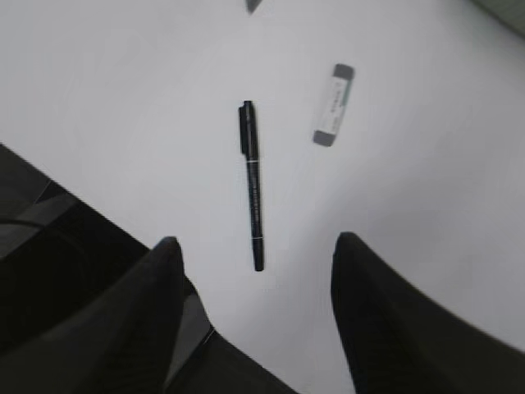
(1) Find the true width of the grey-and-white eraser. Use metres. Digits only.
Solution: 0.016
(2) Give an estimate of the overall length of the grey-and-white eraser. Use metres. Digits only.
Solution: 0.063
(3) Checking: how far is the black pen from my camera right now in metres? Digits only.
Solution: 0.314
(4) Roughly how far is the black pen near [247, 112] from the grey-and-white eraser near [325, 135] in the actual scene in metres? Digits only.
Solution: 0.063
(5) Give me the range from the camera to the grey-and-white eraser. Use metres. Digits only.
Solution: 0.312
